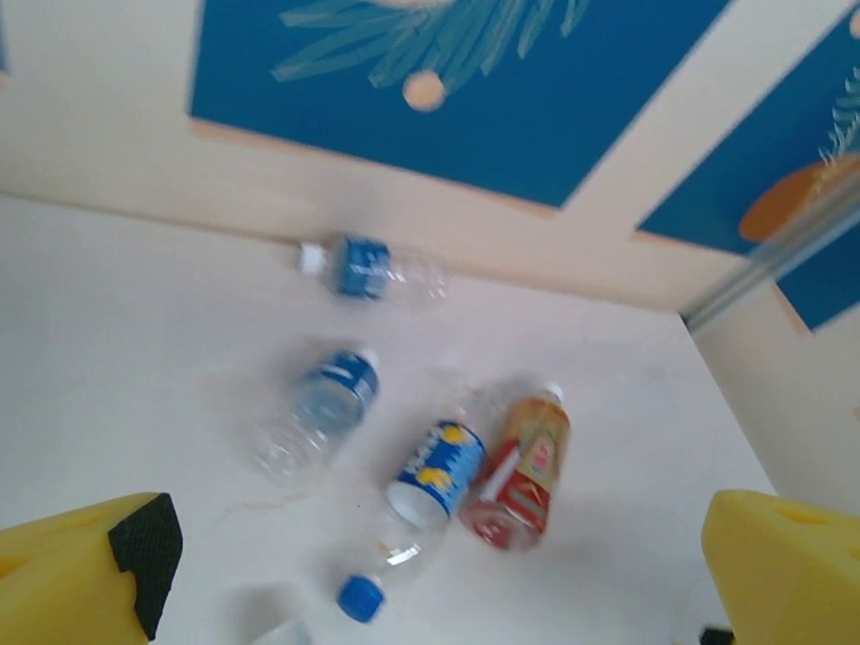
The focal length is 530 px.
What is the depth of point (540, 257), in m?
0.704
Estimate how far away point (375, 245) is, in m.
0.554
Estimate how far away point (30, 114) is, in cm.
42.2
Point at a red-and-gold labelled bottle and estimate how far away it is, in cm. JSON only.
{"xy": [505, 509], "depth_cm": 43.5}
